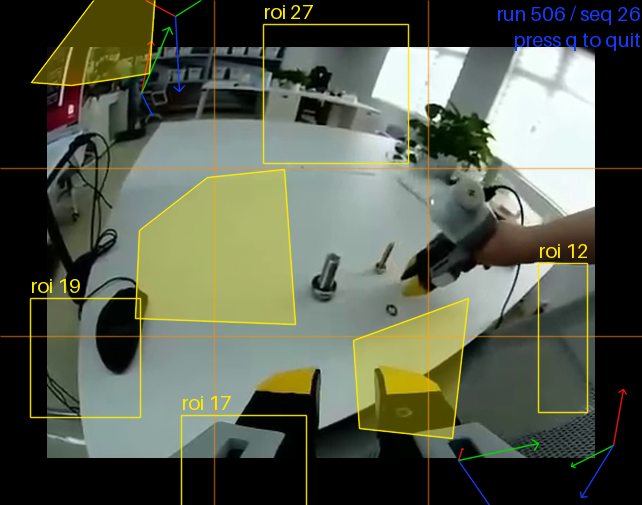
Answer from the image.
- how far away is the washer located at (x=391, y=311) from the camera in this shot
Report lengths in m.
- 0.354m
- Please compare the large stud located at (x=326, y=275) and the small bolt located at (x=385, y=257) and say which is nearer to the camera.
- the large stud
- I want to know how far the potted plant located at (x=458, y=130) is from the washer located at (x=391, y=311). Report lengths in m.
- 0.941m
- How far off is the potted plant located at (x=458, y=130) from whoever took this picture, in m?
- 0.860m
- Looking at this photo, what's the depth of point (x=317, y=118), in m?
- 3.641m
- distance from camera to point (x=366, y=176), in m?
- 0.753m
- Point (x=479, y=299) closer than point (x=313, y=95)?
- yep
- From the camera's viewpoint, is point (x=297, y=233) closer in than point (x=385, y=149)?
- yep
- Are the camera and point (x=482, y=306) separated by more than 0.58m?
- nope
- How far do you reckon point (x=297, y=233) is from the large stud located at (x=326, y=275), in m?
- 0.147m
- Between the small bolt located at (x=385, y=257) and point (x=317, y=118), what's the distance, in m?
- 3.925m
